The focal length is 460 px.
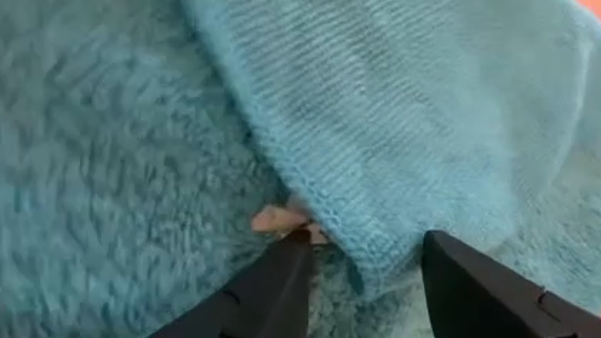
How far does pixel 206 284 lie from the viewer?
0.310 feet

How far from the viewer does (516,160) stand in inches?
5.83

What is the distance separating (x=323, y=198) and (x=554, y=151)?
0.340 feet

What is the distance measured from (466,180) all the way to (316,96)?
0.055 m

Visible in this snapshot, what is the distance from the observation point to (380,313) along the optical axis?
115mm

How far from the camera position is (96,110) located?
85mm

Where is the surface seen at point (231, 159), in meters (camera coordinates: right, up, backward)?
(-0.014, 0.002, -0.098)

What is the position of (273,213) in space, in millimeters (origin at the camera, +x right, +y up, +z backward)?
(-6, -10, -102)

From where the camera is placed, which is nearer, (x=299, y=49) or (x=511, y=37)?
(x=299, y=49)

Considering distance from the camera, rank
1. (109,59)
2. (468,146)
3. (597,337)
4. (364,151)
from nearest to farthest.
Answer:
(597,337) → (109,59) → (364,151) → (468,146)

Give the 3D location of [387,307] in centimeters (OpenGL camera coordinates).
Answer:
(2.2, -3.5, -11.6)

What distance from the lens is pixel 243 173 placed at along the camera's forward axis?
10.0cm

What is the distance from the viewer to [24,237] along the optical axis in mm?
78

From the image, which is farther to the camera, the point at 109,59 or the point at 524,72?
the point at 524,72

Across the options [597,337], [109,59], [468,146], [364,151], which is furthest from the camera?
[468,146]

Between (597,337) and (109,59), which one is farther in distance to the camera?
(109,59)

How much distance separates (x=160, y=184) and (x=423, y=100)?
73 mm

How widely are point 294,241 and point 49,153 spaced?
0.048 meters

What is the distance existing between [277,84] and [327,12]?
23mm

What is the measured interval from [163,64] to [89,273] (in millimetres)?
41

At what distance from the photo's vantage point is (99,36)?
0.282 ft

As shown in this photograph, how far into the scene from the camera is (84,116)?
0.276ft

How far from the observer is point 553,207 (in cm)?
16.8
